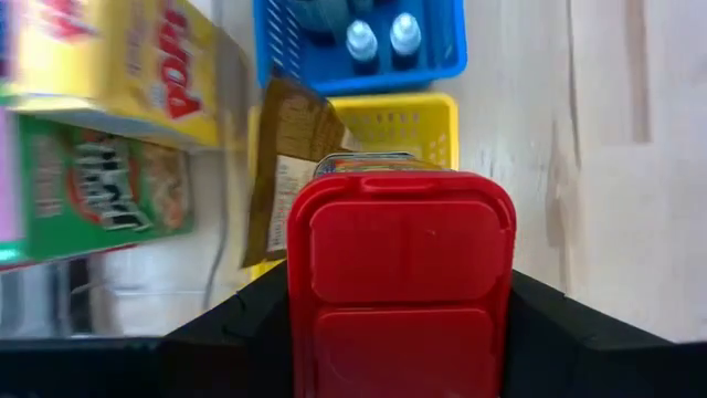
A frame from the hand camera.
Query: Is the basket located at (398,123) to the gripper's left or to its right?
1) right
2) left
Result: 1)
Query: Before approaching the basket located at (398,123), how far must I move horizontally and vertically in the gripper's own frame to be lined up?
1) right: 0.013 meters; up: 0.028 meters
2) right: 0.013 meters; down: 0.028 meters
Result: 1)
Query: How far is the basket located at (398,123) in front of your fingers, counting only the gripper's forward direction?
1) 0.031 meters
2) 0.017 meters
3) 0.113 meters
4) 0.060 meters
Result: 3)
